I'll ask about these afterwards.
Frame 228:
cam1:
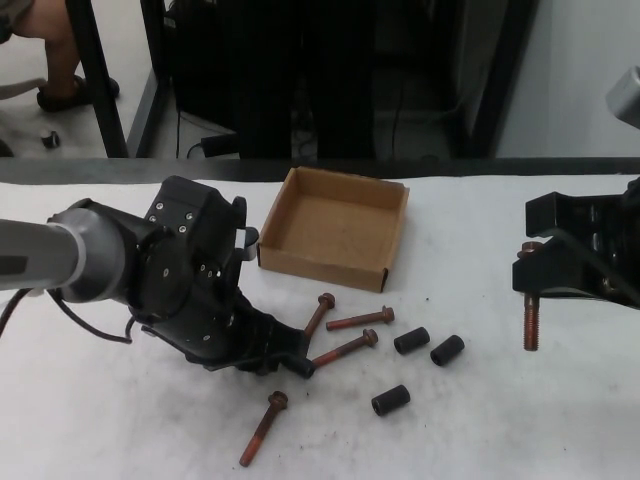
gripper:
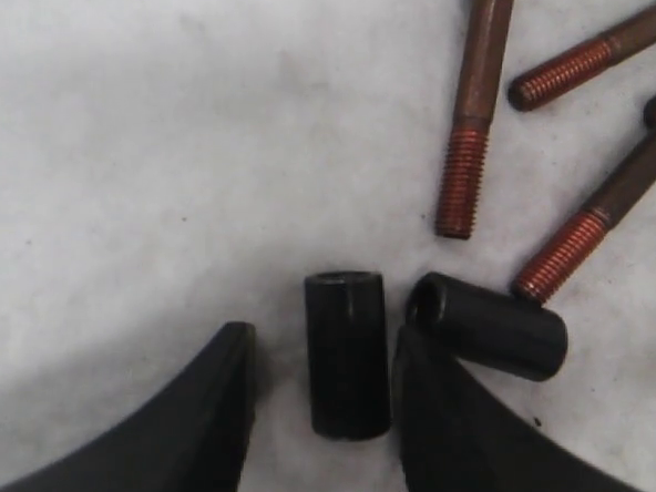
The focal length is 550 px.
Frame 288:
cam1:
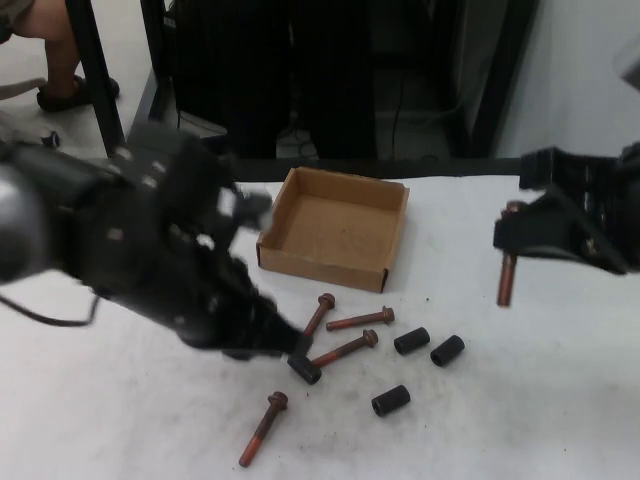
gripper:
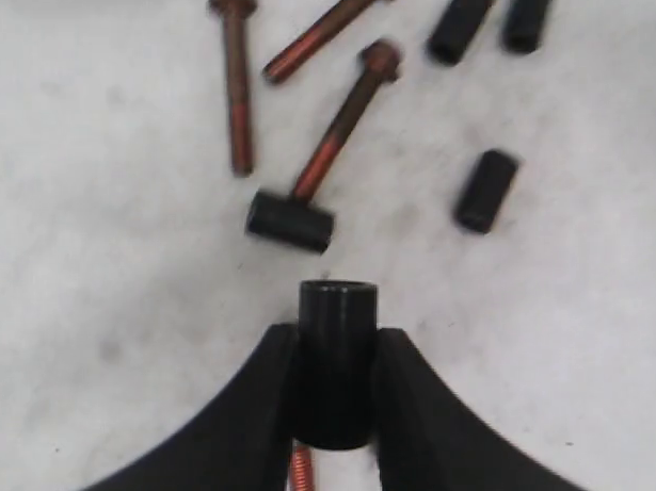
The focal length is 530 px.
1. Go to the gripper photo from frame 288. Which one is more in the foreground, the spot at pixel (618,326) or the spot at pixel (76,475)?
spot at pixel (76,475)
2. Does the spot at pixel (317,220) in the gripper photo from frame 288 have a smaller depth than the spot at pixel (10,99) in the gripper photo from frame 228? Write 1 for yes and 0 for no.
0
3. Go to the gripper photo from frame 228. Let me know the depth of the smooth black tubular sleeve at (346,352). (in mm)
116
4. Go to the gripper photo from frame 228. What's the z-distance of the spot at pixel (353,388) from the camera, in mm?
116
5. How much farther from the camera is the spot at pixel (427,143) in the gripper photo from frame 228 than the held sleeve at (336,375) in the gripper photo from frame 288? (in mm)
28
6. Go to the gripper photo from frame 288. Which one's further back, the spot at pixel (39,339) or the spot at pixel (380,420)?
spot at pixel (39,339)
